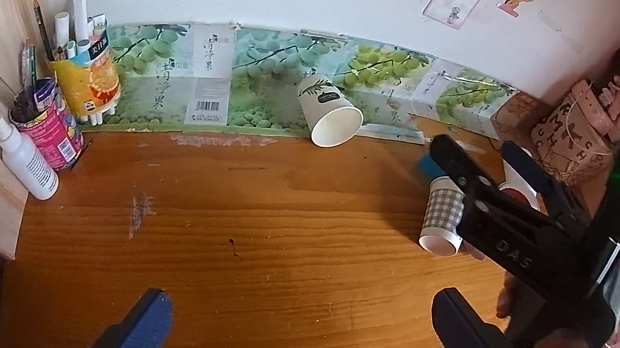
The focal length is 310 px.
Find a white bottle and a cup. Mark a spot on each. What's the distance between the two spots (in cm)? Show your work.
White bottle: pixel (37, 186), depth ≈ 27.2 cm
Cup: pixel (330, 115), depth ≈ 37.3 cm
Offset across the image ≈ 35.8 cm
Depth offset = 37.3 − 27.2 = 10.1 cm
Straight-line distance = √(offset across the image² + depth offset²) = √(35.8² + 10.1²) = 37.2 cm
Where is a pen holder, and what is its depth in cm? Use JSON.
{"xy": [88, 78], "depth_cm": 28.3}
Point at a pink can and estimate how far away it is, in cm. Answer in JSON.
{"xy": [54, 131], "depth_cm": 26.8}
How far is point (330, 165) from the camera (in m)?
0.41
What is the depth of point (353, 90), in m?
0.49
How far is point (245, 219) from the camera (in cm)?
35.2
